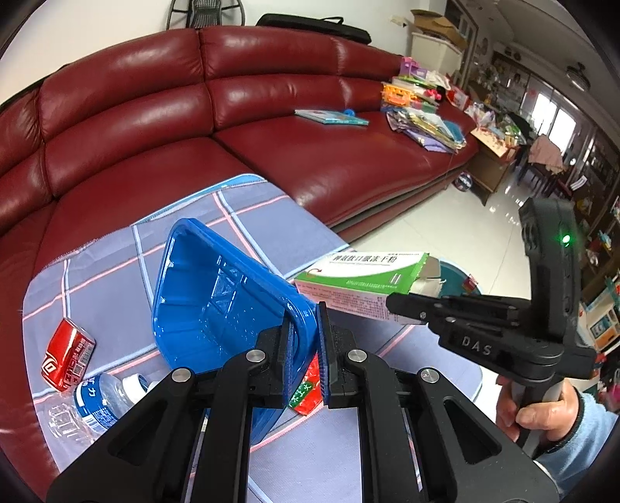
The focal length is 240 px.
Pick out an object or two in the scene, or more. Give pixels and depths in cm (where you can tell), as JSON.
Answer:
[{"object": "red can", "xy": [67, 354]}, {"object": "dark red leather sofa", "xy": [232, 115], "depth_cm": 81.2}, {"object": "clear water bottle", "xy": [101, 398]}, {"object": "blue plastic tray", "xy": [209, 298], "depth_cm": 19.7}, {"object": "grey checked cloth", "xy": [104, 279], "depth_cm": 27.6}]

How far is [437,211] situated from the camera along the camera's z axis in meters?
1.34

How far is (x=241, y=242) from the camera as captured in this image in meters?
0.36

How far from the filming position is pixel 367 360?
7.2 cm

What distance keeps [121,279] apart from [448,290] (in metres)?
0.65

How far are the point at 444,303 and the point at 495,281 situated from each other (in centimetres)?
129.5

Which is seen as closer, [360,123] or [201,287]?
[201,287]

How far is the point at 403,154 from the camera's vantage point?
0.84 meters

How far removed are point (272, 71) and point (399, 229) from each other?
99.9cm

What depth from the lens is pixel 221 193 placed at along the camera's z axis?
0.43 metres

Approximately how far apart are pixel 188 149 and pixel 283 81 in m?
0.55

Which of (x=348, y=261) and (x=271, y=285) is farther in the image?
(x=348, y=261)

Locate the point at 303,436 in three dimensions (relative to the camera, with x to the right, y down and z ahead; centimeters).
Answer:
(0.1, 19.4, 19.4)

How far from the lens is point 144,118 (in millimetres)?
613

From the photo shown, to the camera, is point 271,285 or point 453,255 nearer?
point 271,285

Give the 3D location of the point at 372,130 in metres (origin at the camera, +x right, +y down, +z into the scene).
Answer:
(0.310, -0.540, 0.935)

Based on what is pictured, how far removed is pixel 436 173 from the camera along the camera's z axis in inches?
37.07

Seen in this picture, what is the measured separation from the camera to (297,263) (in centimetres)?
34.3
